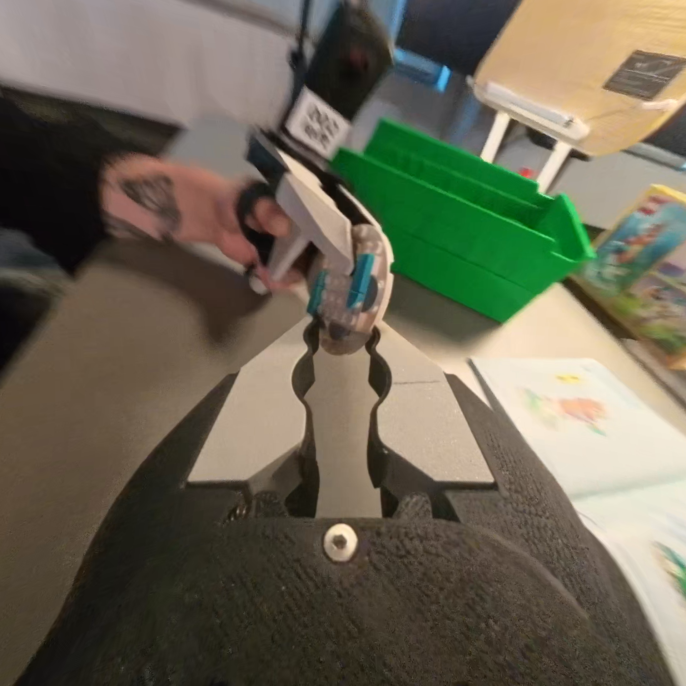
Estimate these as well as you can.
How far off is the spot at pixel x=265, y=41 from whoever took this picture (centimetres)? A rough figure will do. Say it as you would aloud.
Two hundred two centimetres.
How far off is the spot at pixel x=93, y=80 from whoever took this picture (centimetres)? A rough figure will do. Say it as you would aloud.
Two hundred eight centimetres.
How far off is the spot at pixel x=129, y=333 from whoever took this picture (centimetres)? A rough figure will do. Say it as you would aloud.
Twenty-one centimetres.
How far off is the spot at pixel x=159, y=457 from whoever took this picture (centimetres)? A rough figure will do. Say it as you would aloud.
Seven centimetres.
